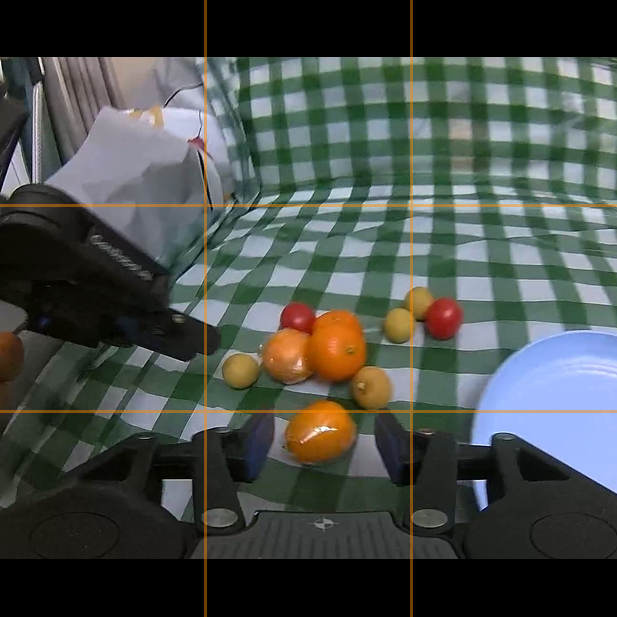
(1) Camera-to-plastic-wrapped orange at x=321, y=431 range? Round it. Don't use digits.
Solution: Nineteen centimetres.
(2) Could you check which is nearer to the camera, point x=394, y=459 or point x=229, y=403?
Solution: Point x=394, y=459.
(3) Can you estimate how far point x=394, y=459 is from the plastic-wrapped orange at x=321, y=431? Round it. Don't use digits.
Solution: Ten centimetres.
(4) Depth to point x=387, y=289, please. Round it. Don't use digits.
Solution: Thirty-two centimetres.
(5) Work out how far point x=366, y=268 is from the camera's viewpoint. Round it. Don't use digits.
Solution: Thirty-five centimetres.
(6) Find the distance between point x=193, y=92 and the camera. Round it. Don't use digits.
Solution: Fifty-one centimetres.
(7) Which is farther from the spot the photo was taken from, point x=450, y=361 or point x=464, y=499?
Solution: Point x=450, y=361.
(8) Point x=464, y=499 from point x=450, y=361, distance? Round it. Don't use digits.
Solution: Eleven centimetres.
